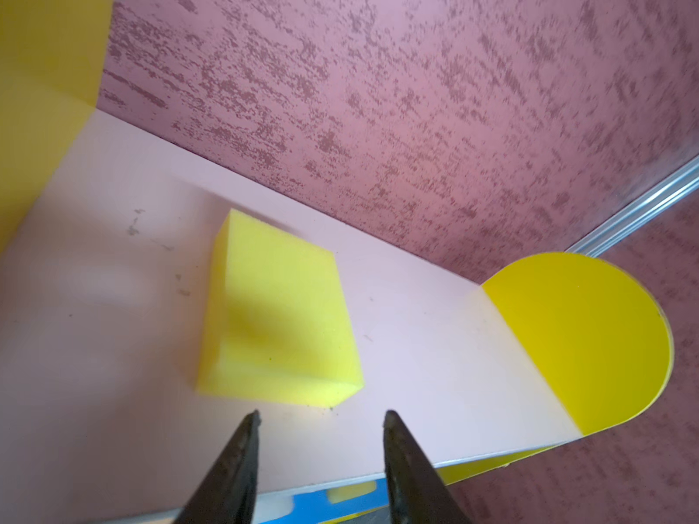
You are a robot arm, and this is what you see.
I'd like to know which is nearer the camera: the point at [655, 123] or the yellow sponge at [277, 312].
The yellow sponge at [277, 312], it seems.
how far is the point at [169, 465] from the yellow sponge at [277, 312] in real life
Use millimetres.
Best guess: 63 mm.
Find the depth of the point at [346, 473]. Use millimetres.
Its depth is about 136 mm.
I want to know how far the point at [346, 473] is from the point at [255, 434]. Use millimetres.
Around 72 mm.
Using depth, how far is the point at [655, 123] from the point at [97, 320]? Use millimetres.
The distance is about 723 mm.
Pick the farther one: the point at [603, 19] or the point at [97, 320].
The point at [603, 19] is the more distant one.
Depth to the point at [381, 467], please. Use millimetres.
152 mm.
